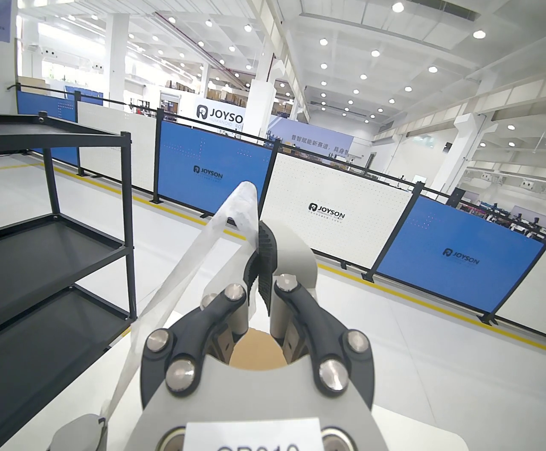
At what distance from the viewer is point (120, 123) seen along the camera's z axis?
2437 millimetres

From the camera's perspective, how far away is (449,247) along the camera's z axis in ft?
6.69

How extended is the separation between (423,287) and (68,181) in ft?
14.55

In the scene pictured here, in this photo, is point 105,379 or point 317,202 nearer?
point 105,379

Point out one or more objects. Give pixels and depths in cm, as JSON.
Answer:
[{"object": "rack", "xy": [64, 256], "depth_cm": 56.5}]

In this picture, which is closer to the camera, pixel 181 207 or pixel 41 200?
pixel 41 200

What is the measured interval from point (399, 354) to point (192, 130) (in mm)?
2876

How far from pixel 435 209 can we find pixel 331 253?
1149 millimetres

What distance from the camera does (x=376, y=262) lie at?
2.23 meters

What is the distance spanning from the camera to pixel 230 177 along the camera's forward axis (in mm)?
2370

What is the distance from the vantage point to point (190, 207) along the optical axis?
2608 millimetres

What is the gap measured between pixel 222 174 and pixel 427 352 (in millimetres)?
2580

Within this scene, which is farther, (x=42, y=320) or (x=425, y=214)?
(x=425, y=214)

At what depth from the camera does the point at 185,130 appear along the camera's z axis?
2.31 m

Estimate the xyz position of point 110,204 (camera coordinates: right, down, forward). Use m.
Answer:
(-1.689, -0.289, 2.229)

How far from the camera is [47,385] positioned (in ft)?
1.81

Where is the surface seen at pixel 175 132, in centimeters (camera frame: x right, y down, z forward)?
(-103.0, -114.0, 234.0)

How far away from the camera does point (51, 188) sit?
0.68 meters
